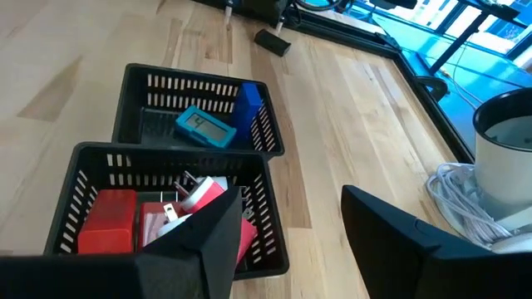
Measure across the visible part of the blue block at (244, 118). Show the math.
Actual span ≈ 6.6 cm
Edge pixels: (239, 138), (254, 83)
Span in pixels = √((254 - 239)² + (138 - 83)²) = 57 px
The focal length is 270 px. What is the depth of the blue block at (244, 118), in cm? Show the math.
Distance from the camera = focal length × actual span / span in pixels = 270 × 6.6 / 57 = 31.3 cm
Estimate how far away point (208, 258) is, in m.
0.06
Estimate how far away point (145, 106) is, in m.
0.30
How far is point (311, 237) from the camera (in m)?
0.28
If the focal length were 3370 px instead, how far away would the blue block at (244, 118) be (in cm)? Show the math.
Distance from the camera = focal length × actual span / span in pixels = 3370 × 6.6 / 57 = 390.2 cm
